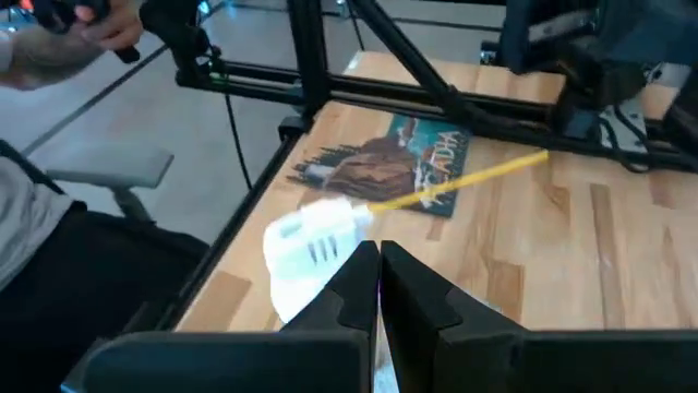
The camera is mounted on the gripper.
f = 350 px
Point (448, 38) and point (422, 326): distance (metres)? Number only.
2.50
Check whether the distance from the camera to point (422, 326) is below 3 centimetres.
no
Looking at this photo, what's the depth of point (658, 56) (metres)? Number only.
0.22
